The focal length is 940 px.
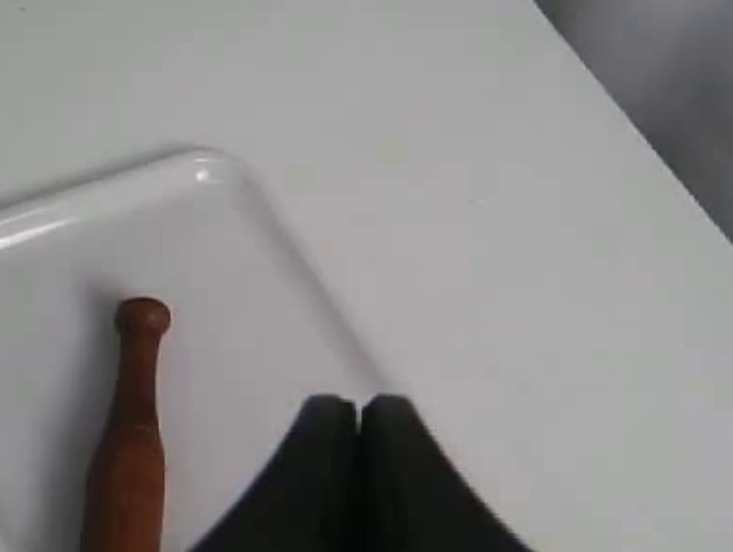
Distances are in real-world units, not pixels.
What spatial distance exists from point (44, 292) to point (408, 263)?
18.7cm

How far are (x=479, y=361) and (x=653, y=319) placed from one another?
12.2cm

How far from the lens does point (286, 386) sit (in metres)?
0.45

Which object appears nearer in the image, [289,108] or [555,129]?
[289,108]

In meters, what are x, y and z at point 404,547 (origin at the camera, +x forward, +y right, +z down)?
(0.080, 0.003, 0.023)

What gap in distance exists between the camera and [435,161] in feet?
1.80

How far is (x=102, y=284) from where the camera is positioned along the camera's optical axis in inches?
17.36

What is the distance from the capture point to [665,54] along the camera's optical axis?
68.8cm

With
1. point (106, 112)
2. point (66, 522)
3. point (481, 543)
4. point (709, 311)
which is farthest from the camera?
point (709, 311)

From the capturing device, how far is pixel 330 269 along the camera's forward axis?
0.49 m

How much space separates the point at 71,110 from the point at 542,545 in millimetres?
318

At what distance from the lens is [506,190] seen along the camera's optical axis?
0.56m

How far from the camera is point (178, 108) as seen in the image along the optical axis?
0.51m

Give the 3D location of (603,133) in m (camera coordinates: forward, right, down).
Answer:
(0.612, 0.153, -0.092)

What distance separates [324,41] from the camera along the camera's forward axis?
570 mm

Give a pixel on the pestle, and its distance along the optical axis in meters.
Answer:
(131, 449), 0.380 meters

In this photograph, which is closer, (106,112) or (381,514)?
(381,514)

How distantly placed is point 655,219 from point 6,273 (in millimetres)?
380
